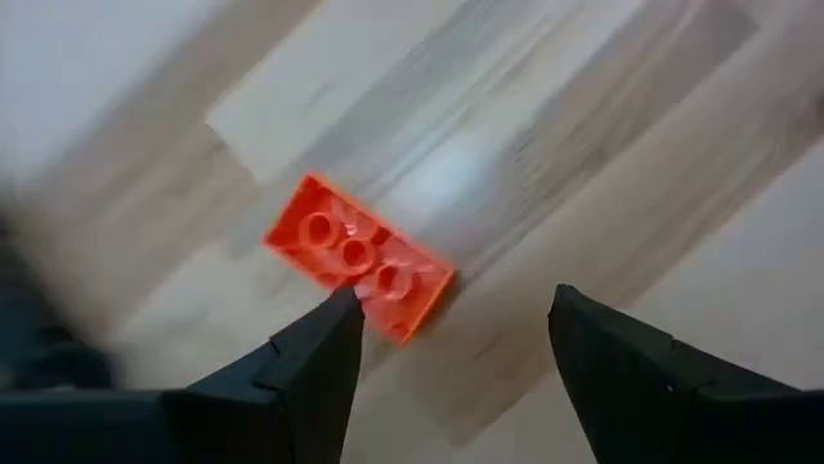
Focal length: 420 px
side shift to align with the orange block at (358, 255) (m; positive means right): -0.030
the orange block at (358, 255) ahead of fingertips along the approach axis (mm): 38
